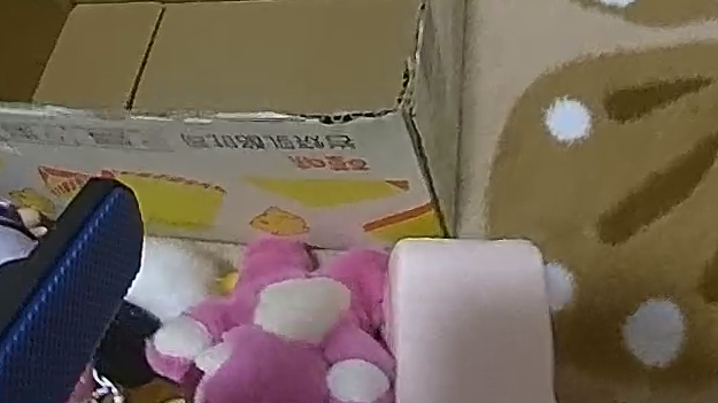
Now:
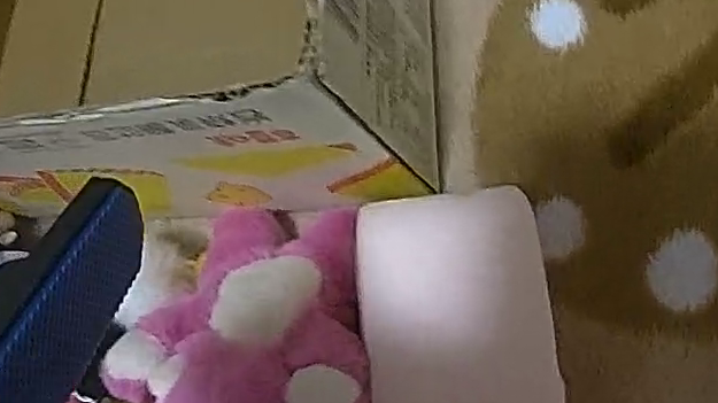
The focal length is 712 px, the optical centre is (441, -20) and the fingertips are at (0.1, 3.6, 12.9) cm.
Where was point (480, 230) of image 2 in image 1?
[503, 268]
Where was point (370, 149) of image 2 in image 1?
[418, 192]
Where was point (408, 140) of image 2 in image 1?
[442, 194]
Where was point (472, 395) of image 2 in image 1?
[481, 400]
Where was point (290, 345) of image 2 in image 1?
[328, 343]
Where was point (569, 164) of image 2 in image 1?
[565, 237]
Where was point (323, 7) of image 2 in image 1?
[418, 63]
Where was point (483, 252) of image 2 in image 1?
[503, 285]
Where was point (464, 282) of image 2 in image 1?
[484, 307]
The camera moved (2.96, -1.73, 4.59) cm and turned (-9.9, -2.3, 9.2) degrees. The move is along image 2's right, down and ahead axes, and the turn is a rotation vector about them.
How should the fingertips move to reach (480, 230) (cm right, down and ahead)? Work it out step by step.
In image 1: (503, 268)
Lens distortion: too large to triangulate
Depth by eye: about 18.6 cm
Right of the camera: about 1.1 cm
Down from the camera: about 6.8 cm
Offset = (right, down, depth) - fingertips = (1.1, 6.8, 18.6) - (0.1, 3.6, 12.9) = (1.0, 3.2, 5.7) cm
If I closed now, would that point be between the fingertips? no
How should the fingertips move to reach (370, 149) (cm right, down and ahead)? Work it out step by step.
In image 1: (418, 192)
Lens distortion: small
With the camera's turn undone = (418, 192) rotated by (9.9, 2.3, -9.2) degrees = (470, 63)
Parallax in x = 470 - 370 = 100 px
Pixels from centre = 470 - 441 = 29 px
Depth = (focal length * move right - pixels from centre * move ahead) / parallax = (712 * 2.96 - 29 * 4.59) / 100 = (2107.52 - 133.11) / 100 = 1974.41 / 100 = 19.7 cm
Right of the camera = (x - centre x) * depth / focal length = (370 - 441) * 19.7 / 712 = -2.0 cm
Down from the camera = (y - centre y) * depth / focal length = (149 - (-20)) * 19.7 / 712 = 4.7 cm
Offset = (right, down, depth) - fingertips = (-2.0, 4.7, 19.7) - (0.1, 3.6, 12.9) = (-2.1, 1.1, 6.8) cm
If I closed now, would that point be between the fingertips? no
